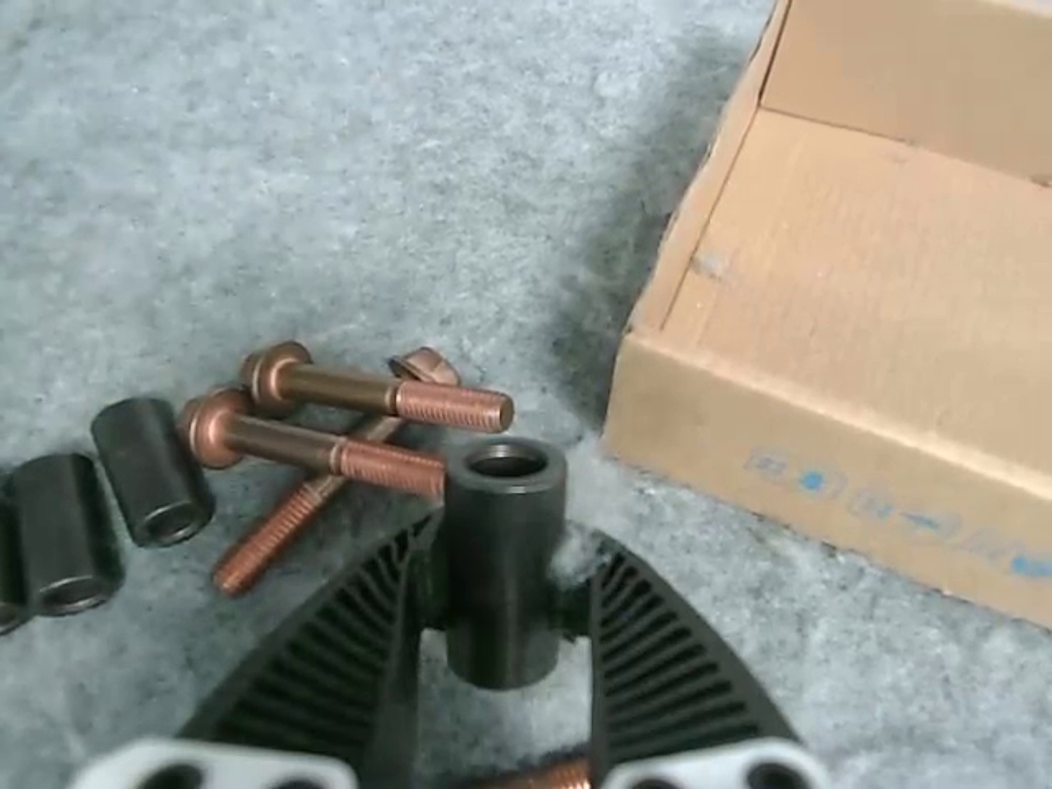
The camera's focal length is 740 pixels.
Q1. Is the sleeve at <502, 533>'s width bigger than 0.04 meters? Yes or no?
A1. No.

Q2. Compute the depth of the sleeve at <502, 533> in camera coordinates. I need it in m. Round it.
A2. 0.11

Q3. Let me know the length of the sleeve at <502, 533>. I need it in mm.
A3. 41

